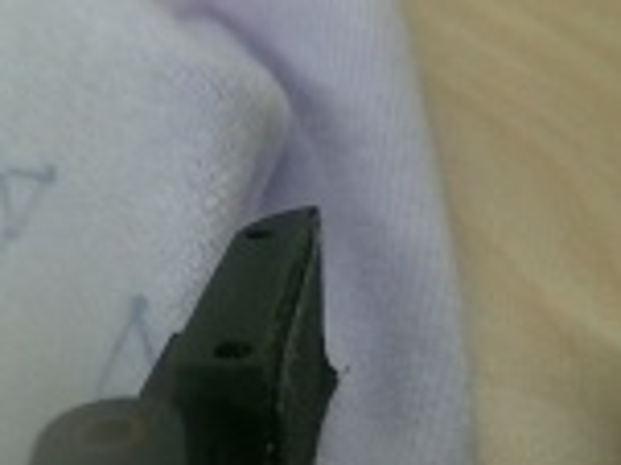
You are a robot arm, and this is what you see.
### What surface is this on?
A light wood-grain surface

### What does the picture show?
A blurry close-up shows a black gripper finger over a folded pale white and lavender cloth with some blue marks, lying on a light wood-grain surface.

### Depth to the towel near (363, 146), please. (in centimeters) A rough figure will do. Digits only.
13

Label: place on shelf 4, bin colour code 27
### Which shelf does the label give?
The label says shelf 4.

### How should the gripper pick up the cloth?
Pinch a raised fold gently and lift slowly so the fabric doesn't slip or snag.

